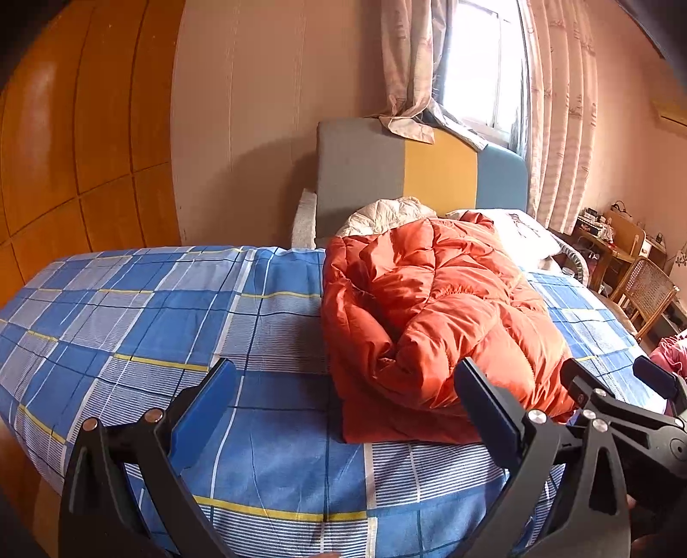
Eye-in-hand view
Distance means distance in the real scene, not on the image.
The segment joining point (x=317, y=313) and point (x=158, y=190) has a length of 55.9 in.
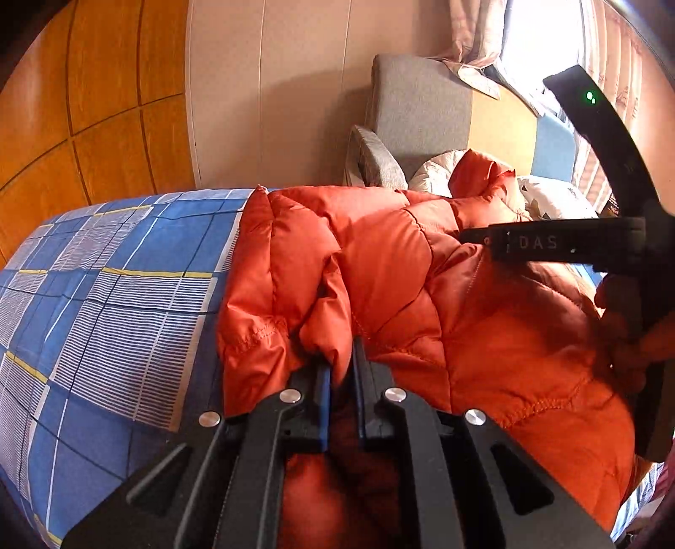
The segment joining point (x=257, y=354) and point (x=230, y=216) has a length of 10.4 in.
